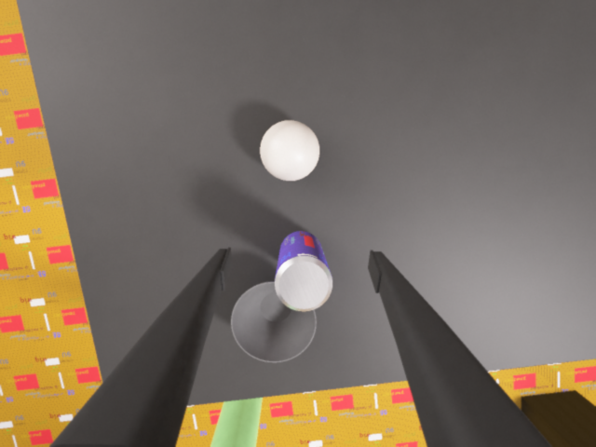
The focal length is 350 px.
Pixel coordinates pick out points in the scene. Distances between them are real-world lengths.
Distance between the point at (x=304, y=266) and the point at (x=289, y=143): 0.132 metres
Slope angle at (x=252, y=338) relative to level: 60 degrees
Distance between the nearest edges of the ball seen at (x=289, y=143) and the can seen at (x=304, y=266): 0.065 metres
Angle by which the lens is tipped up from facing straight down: 9 degrees
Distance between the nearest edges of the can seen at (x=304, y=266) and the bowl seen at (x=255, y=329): 0.005 metres
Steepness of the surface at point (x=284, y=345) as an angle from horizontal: 60 degrees
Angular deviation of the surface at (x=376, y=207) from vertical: 90 degrees
